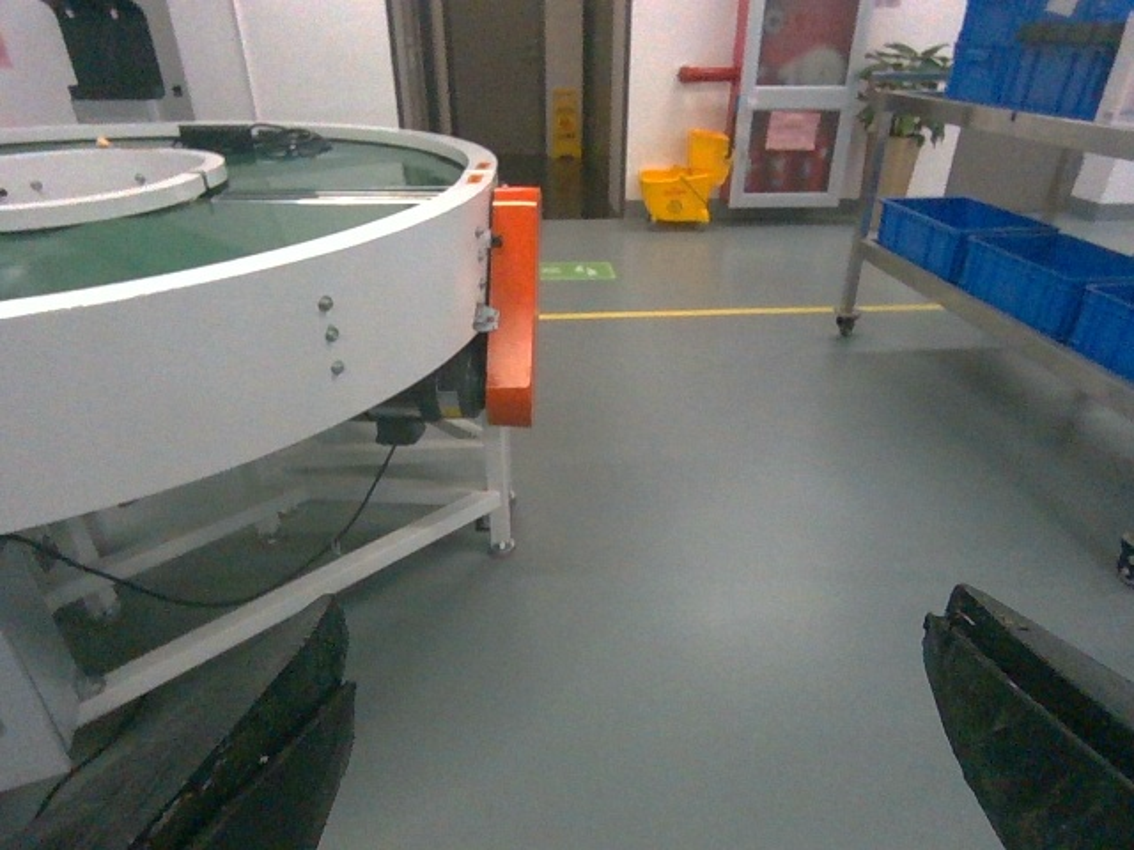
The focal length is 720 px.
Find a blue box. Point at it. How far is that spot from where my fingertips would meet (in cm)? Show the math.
Where the fingertips would meet: pixel (647, 604), depth ≈ 10.0 cm
Blue box: pixel (1104, 328), depth ≈ 168.3 cm
Ahead = object depth - fingertip depth = 168.3 - 10.0 = 158.3 cm
Right of the fingertips ≈ 121.3 cm
Down from the fingertips ≈ -29.3 cm
Total distance = √(ahead² + right² + down²) = √(158.3² + 121.3² + (-29.3)²) = 201.6 cm
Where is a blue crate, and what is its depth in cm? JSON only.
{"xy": [927, 231], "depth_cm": 231.1}
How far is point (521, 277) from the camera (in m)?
1.285
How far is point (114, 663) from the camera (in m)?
1.372
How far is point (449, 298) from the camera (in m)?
1.132
